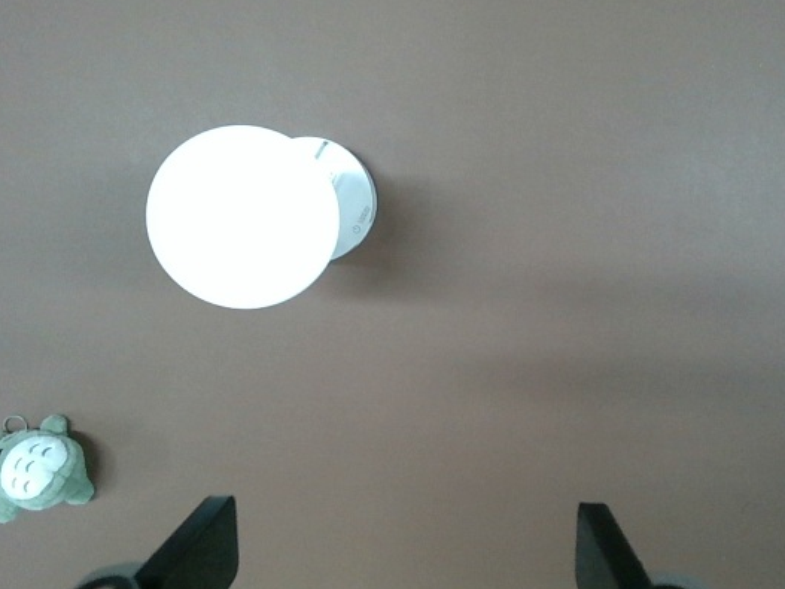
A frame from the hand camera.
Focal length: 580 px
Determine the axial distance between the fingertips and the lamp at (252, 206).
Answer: 20.1 cm from the fingertips.
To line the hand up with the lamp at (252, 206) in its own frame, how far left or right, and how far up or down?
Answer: Shift 10.8 cm left and 11.3 cm up.
